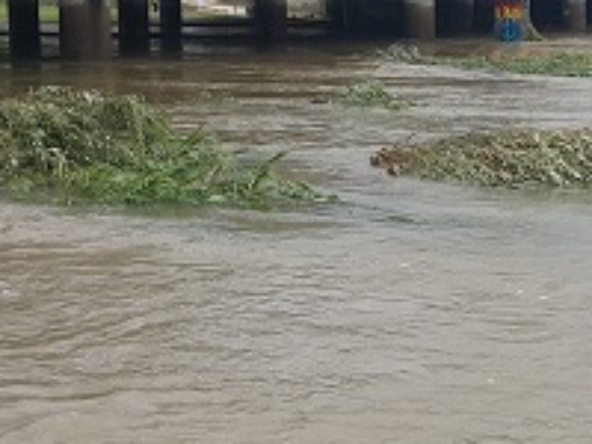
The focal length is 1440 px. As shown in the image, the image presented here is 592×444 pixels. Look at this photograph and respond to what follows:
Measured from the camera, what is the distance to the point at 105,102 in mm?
17533

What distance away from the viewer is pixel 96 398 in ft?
25.7

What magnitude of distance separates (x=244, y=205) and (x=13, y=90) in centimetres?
1881

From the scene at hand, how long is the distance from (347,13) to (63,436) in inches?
2826

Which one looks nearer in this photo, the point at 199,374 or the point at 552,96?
the point at 199,374

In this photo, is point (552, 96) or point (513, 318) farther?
point (552, 96)

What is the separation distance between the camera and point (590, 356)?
864 cm

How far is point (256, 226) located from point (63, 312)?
13.3ft

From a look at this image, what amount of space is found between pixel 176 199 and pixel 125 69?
27037mm

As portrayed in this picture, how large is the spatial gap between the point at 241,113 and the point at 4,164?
1051 cm

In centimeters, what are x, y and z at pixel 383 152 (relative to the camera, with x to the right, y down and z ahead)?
(113, -90, 1857)

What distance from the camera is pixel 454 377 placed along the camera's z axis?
8.23 m

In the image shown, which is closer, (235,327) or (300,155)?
(235,327)

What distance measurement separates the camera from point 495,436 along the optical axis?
7089 mm

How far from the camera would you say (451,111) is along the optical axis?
89.3 ft

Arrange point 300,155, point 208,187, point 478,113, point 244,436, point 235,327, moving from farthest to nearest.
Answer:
point 478,113, point 300,155, point 208,187, point 235,327, point 244,436

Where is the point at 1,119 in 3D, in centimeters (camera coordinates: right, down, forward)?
(-339, -120, 1737)

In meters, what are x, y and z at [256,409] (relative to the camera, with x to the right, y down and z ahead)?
(-0.20, 0.98, 7.61)

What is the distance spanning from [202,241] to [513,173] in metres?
5.10

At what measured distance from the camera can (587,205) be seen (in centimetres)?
1517

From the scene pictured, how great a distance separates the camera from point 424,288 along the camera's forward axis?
35.2 ft

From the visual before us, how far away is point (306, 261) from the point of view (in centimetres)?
1195

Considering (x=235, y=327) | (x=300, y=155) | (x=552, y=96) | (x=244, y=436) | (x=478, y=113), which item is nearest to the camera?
(x=244, y=436)
